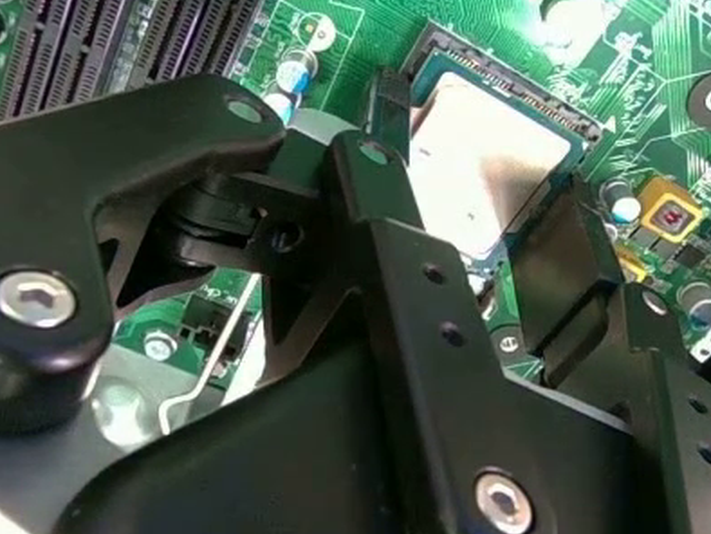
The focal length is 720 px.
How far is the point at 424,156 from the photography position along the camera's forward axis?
5.66 inches

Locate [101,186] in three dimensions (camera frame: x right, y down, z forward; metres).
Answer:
(-0.029, -0.009, 0.084)

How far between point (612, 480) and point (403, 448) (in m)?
0.031

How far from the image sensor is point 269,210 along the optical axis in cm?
11.1

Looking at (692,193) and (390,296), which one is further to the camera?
(692,193)

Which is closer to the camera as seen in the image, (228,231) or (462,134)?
(228,231)

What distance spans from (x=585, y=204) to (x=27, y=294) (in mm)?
109

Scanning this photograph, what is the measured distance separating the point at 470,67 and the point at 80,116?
75 mm

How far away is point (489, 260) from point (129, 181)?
9.2 cm

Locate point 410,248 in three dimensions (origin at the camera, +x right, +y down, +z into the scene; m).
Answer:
(0.007, -0.002, 0.094)

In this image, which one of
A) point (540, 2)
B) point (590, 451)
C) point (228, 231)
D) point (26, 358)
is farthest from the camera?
point (540, 2)

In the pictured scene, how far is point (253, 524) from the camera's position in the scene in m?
0.061

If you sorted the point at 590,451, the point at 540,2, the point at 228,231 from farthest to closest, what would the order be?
the point at 540,2, the point at 228,231, the point at 590,451

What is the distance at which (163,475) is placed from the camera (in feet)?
0.203

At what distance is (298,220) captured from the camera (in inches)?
4.45

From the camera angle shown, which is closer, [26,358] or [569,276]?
[26,358]

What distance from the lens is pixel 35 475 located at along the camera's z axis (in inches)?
2.60

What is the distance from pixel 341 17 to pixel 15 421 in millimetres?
97

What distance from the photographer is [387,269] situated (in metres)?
0.087

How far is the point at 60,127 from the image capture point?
9.0cm

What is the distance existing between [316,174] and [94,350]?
5.7cm

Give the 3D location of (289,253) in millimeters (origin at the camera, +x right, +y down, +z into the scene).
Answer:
(-10, -2, 114)

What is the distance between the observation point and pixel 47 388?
6.6 centimetres
